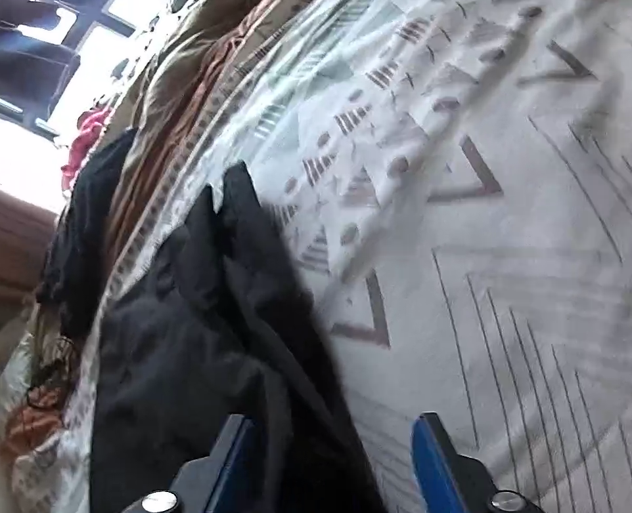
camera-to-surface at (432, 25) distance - 253 millimetres.
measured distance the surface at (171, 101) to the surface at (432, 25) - 752 millimetres.
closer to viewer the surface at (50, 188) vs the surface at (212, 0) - The surface at (212, 0).
